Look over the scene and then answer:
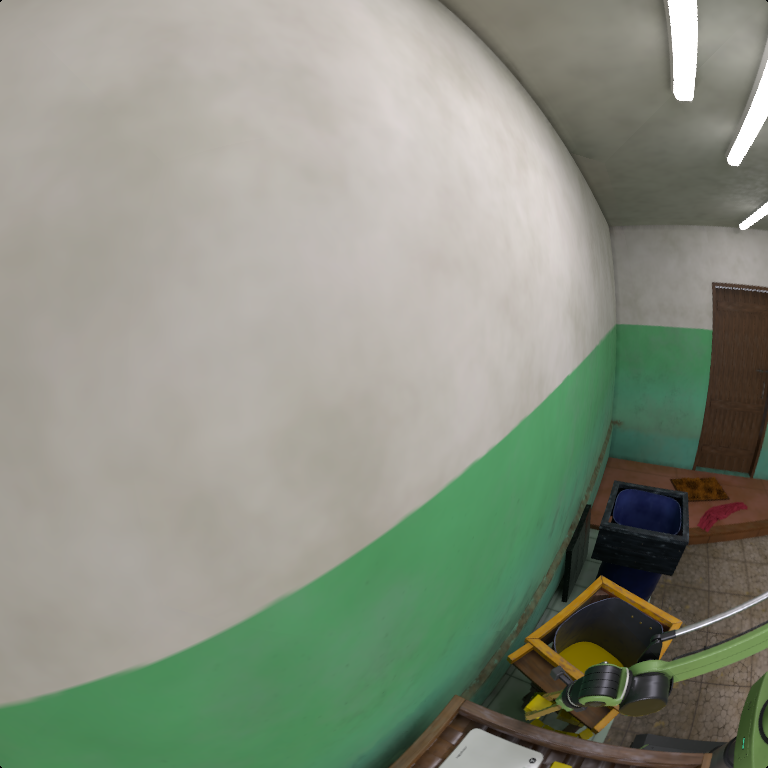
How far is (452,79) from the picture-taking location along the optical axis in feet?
1.362

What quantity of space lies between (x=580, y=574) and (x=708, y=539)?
132.6 centimetres

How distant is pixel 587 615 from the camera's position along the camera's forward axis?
3.047 ft

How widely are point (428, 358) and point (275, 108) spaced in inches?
13.21

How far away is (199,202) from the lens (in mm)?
193

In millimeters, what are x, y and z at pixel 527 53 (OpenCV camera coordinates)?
(425, -980, 539)

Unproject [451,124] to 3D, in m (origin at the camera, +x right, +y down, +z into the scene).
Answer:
(0.112, -0.432, 0.416)

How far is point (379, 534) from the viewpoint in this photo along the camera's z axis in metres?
0.372

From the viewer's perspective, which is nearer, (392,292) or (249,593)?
(249,593)

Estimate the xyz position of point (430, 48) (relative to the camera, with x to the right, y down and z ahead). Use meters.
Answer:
(0.085, -0.612, 0.365)

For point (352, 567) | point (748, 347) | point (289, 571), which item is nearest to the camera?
point (289, 571)

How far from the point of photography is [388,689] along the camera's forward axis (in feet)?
1.440

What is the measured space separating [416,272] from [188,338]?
0.886 ft

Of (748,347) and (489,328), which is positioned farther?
(748,347)

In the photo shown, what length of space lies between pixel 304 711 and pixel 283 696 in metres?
0.078

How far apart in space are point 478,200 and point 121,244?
518 mm

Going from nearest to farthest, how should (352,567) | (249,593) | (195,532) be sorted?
(195,532), (249,593), (352,567)

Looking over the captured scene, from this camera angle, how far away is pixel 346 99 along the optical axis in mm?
270

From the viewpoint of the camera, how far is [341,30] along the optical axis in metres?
0.240

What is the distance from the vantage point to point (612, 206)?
1.933 metres

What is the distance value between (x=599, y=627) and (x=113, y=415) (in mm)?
1714

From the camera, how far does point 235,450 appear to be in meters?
0.239

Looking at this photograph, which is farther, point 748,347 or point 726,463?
point 726,463
